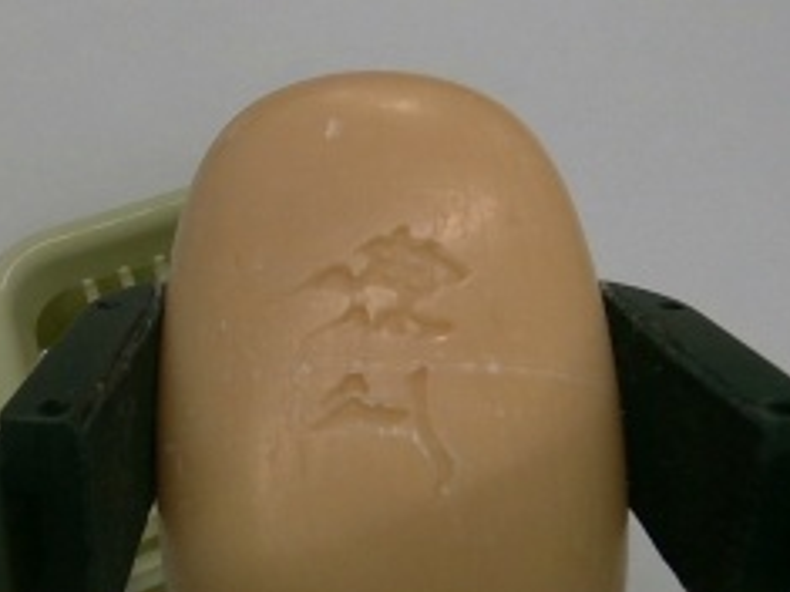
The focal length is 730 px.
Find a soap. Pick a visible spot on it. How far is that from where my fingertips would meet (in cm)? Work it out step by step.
Where the fingertips would meet: pixel (365, 341), depth ≈ 11.4 cm
Soap: pixel (395, 442), depth ≈ 7.3 cm
Ahead = object depth − fingertip depth = 7.3 − 11.4 = -4.1 cm
Right of the fingertips ≈ 0.0 cm
Down from the fingertips ≈ 0.7 cm
Straight-line distance = √(ahead² + right² + down²) = √((-4.1)² + 0.0² + 0.7²) = 4.2 cm
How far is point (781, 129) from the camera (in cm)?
23.8
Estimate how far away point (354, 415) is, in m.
0.074
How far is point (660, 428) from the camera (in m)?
0.080
